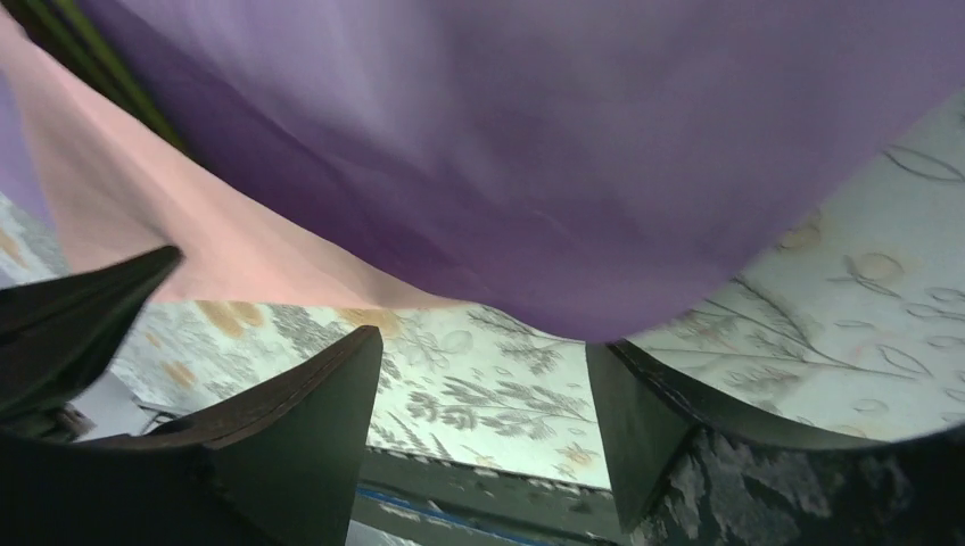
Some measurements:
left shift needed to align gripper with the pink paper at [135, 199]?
Yep.
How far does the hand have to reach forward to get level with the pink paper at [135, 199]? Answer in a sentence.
Measured along the approach axis, the fingertips are short of the pink paper at [135, 199] by 10.8 centimeters.
